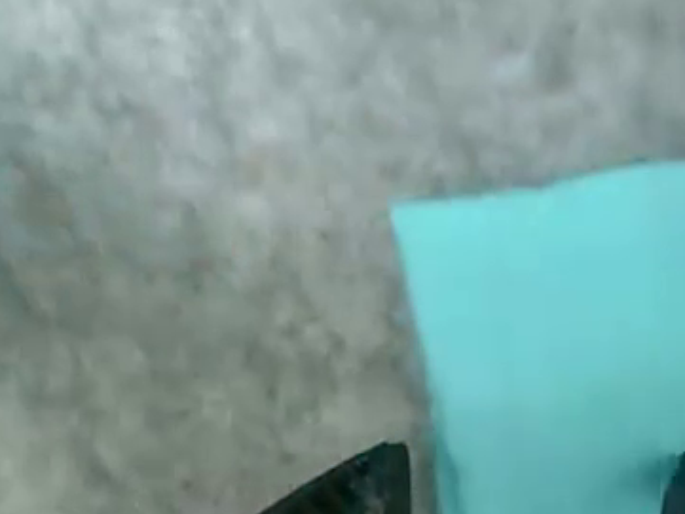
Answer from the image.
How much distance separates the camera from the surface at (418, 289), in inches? Somewhere near 4 in.
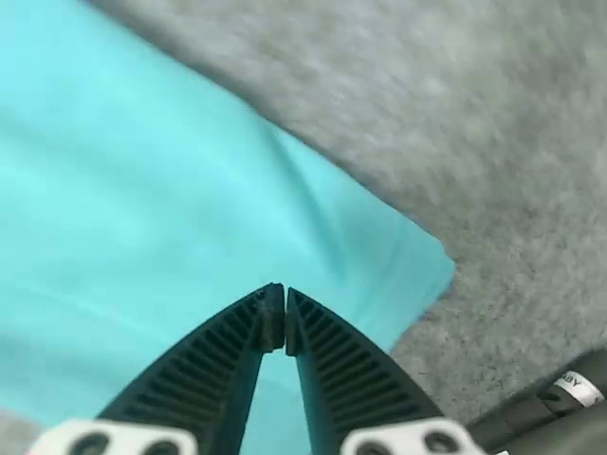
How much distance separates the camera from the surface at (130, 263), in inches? Somewhere near 7 in.
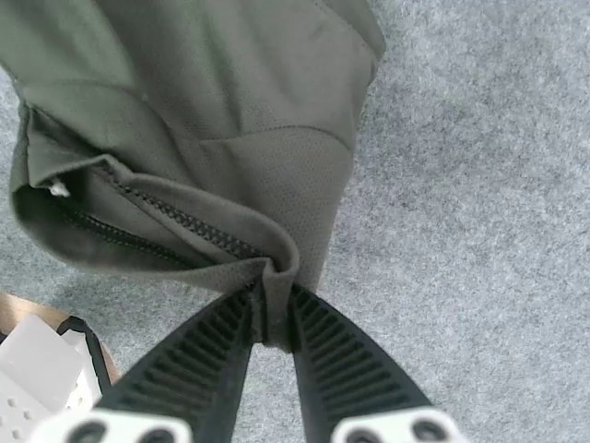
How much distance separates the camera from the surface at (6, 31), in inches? Somewhere near 7 in.
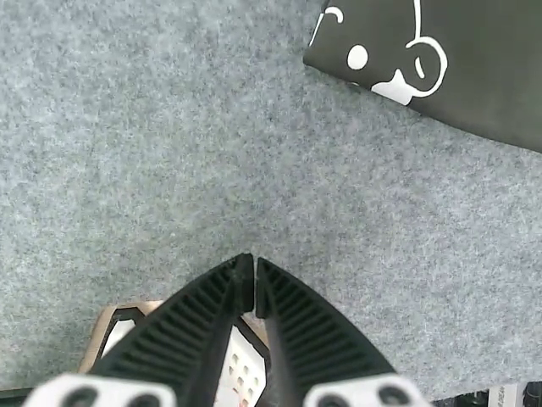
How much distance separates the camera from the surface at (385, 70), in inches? Somewhere near 8 in.
